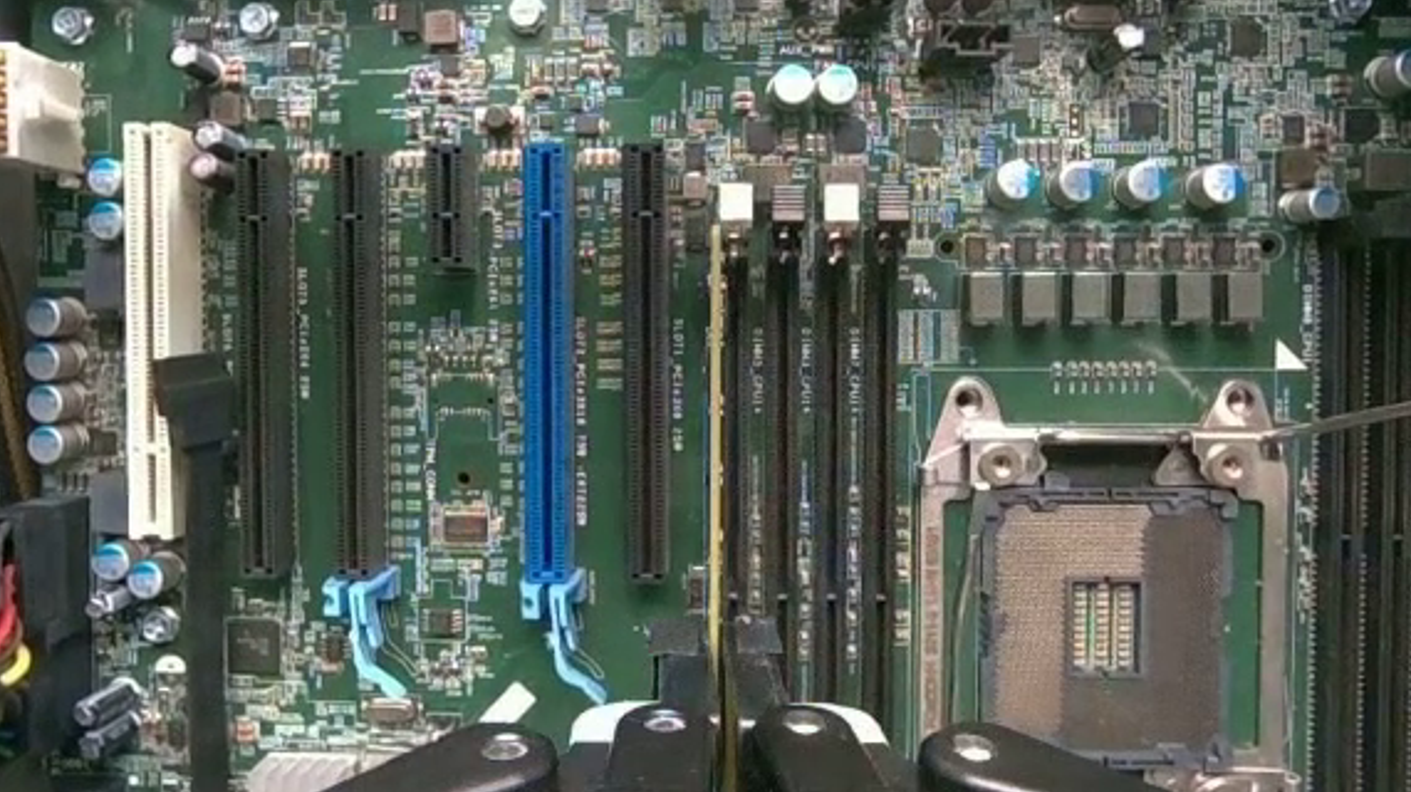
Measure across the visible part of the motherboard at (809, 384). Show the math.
Real size: about 27.2 cm
Edges: (33, 408), (1315, 370)
Size in the image = sqrt((1315 - 33)^2 + (408 - 370)^2) = 1283 px
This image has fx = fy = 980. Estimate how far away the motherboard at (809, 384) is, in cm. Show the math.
Distance = focal length * real size / size in the image = 980 * 27.2 / 1283 = 20.8 cm
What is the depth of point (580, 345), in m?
0.210
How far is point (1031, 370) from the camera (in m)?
0.205
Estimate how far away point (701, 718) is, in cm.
11.3
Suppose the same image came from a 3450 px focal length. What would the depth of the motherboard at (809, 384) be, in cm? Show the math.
Distance = focal length * real size / size in the image = 3450 * 27.2 / 1283 = 73.1 cm
